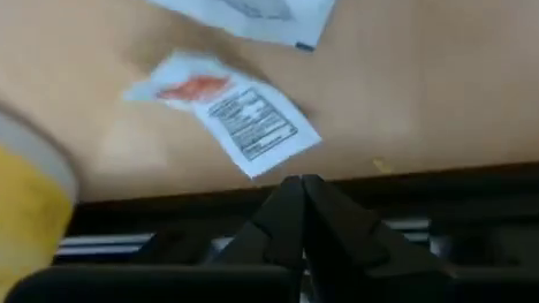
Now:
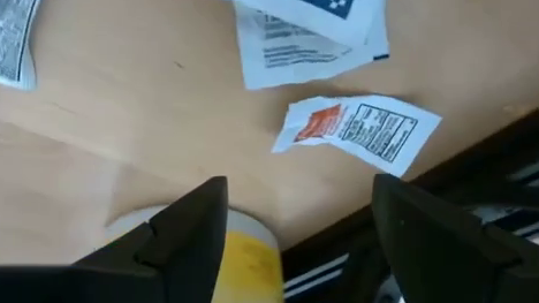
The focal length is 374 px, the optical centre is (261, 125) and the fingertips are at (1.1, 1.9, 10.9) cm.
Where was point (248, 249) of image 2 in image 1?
[33, 188]
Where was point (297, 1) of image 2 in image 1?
out of view
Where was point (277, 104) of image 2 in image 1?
[157, 36]
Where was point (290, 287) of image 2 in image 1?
[69, 245]
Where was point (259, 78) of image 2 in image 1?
out of view
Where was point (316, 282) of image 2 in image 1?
[102, 250]
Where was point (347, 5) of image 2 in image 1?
out of view
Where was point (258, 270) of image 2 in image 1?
[36, 217]
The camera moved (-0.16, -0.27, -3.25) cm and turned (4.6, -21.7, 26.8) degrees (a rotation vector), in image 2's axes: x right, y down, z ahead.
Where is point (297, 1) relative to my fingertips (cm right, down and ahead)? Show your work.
Same point in image 1: out of view, so can't triangulate
Depth by eye ≈ 10.5 cm
Right of the camera = (x - centre x) · depth / focal length = (297 - 261) · 10.5 / 374 = 1.0 cm
Down from the camera = (y - centre y) · depth / focal length = (1 - 125) · 10.5 / 374 = -3.5 cm
From the fingertips = (right, down, depth) - fingertips = (1.0, -3.5, 10.5) - (1.1, 1.9, 10.9) = (-0.1, -5.4, -0.4) cm
Between the fingers? no
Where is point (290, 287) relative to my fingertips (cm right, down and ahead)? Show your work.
Same point in image 1: (69, 245)
Lens distortion: small
Without the rotation = (69, 245) rotated by (-4.6, 21.7, -26.8) degrees = (292, 306)
Disparity in y = 306 - 287 = 19 px
Pixels from centre = 306 - 125 = 181 px
Depth = (focal length · move down - pixels from centre · move ahead) / disparity = (374 · (-0.27) - 181 · (-3.25)) / 19 = (-100.98 - (-588.25)) / 19 = 487.27 / 19 = 25.6 cm
Right of the camera = (x - centre x) · depth / focal length = (290 - 261) · 25.6 / 374 = 2.0 cm
Down from the camera = (y - centre y) · depth / focal length = (287 - 125) · 25.6 / 374 = 11.1 cm
From the fingertips = (right, down, depth) - fingertips = (2.0, 11.1, 25.6) - (1.1, 1.9, 10.9) = (0.9, 9.2, 14.7) cm
Between the fingers? no
